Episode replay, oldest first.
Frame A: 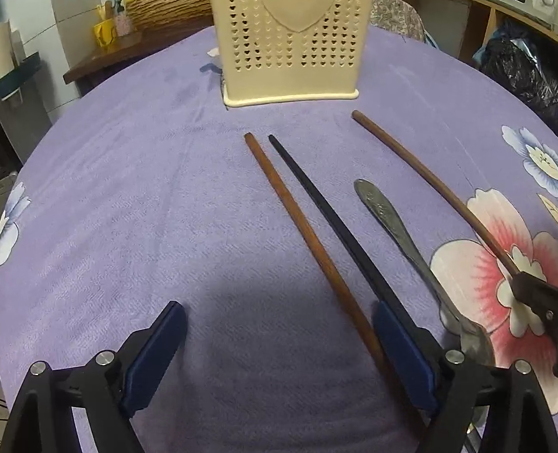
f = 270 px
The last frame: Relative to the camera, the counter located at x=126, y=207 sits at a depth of 0.16 m.
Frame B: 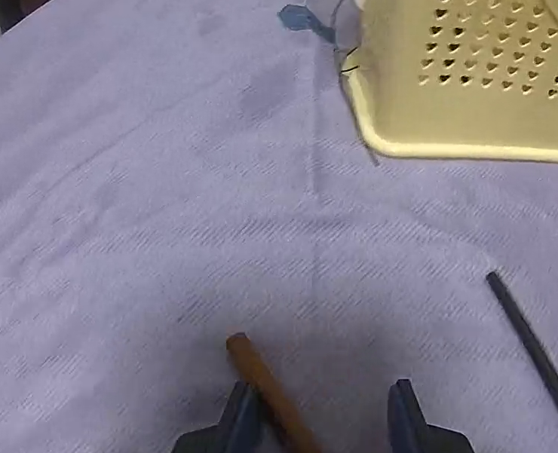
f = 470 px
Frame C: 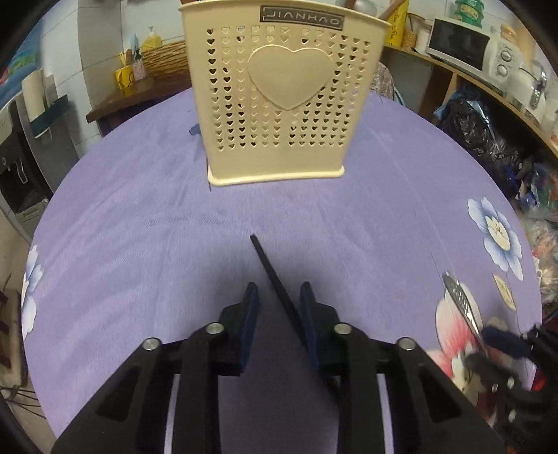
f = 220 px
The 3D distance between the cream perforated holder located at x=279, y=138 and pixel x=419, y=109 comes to 1.11 m.
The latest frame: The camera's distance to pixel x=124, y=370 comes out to 0.05 m.
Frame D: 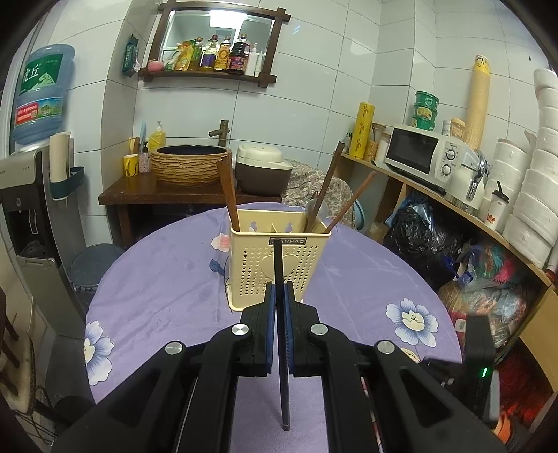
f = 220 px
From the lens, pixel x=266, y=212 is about 0.33 m away.
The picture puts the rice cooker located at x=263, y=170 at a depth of 0.78 m.
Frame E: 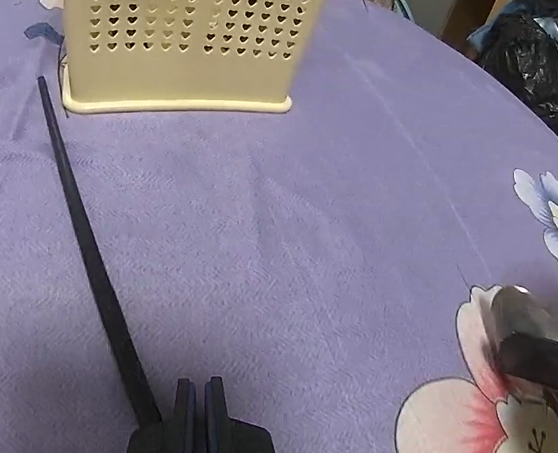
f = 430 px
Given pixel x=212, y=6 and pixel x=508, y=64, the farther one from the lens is pixel x=508, y=64.
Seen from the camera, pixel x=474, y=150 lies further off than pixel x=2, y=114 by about 0.13 m.
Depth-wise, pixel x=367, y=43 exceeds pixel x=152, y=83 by 0.19 m.
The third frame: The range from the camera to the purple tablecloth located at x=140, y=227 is 0.15 m.
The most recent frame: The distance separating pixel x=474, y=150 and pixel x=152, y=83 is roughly 0.24 m.
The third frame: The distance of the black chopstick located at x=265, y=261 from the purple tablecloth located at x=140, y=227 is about 0.11 m.
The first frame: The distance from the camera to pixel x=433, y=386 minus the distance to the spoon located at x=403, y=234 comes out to -0.08 m.
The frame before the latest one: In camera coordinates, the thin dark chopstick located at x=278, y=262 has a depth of 0.14 m.
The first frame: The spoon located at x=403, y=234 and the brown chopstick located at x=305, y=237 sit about 0.06 m from each other.
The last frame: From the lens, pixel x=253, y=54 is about 0.22 m away.
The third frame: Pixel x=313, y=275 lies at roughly 0.14 m from the camera.
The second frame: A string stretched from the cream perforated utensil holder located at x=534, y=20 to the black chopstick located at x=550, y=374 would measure 0.12 m.
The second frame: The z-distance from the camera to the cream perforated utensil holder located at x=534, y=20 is 0.13 m.
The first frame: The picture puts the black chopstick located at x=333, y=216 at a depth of 0.15 m.
